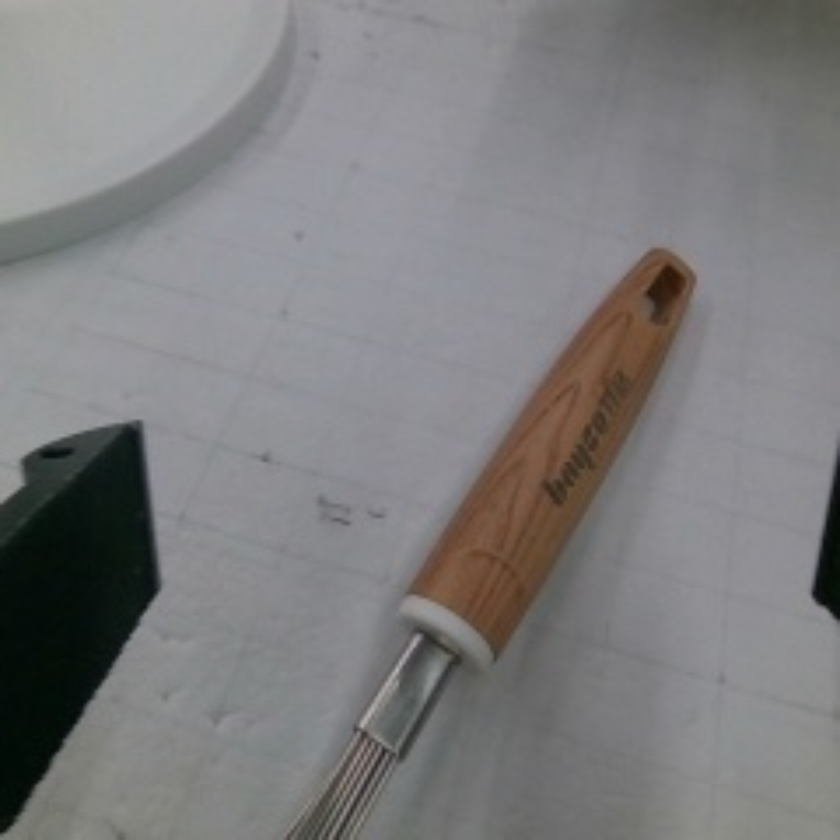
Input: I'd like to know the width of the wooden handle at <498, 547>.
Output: Roughly 21 millimeters.
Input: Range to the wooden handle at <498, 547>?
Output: Its depth is about 144 millimeters.
